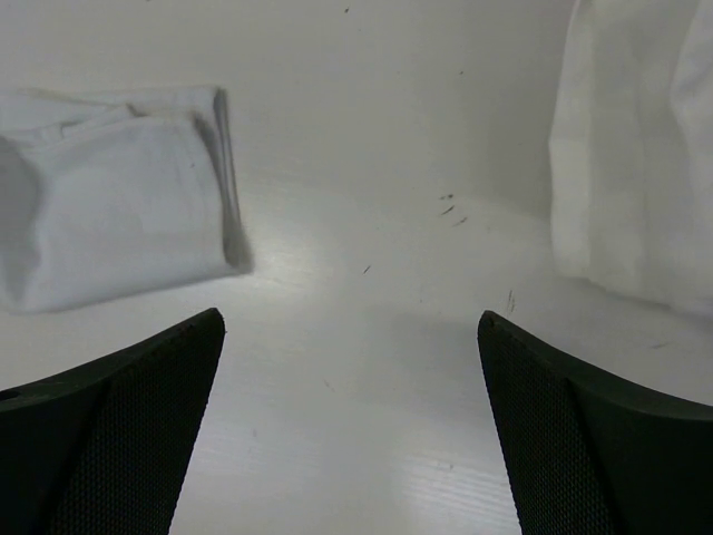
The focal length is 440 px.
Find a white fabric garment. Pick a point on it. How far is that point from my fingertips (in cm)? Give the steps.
Where the fingertips would meet: at (349, 320), depth: about 14.9 cm
White fabric garment: at (119, 201), depth: about 36.4 cm
Forward = object depth - fingertip depth = 36.4 - 14.9 = 21.5 cm
Right of the fingertips: about -20.1 cm
Down from the fingertips: about -7.2 cm
Distance = sqrt(forward^2 + right^2 + down^2) = sqrt(21.5^2 + (-20.1)^2 + (-7.2)^2) = 30.3 cm
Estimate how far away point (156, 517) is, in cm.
10.3
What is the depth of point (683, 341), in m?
0.341
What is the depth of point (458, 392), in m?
0.346
